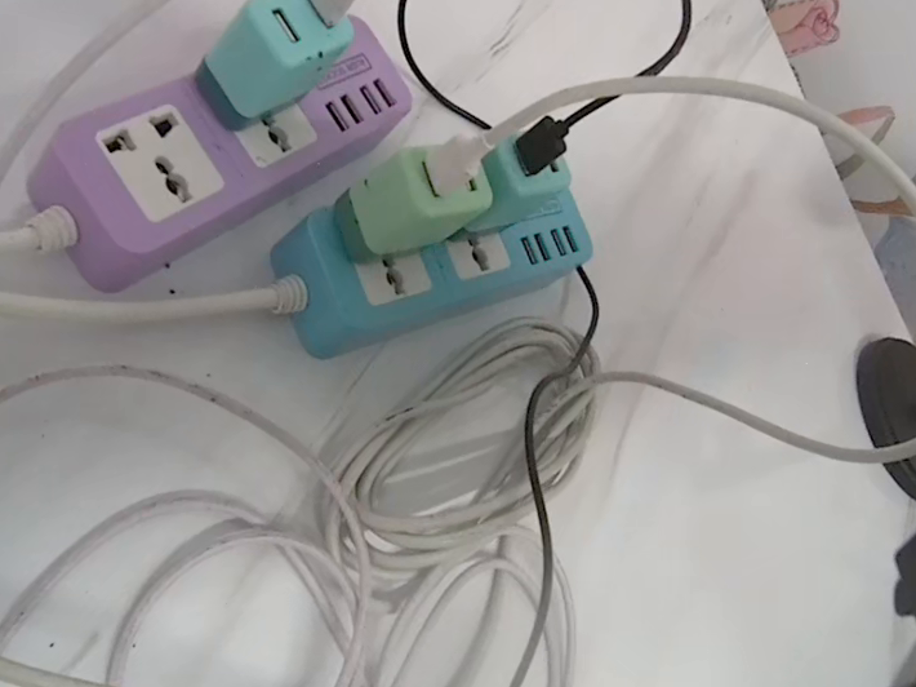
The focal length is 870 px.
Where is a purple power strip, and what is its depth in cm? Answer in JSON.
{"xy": [155, 177], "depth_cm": 29.4}
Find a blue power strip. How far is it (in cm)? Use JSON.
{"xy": [369, 301], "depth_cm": 33.0}
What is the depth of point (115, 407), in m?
0.287
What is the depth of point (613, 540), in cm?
40.8
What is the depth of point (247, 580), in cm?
29.4
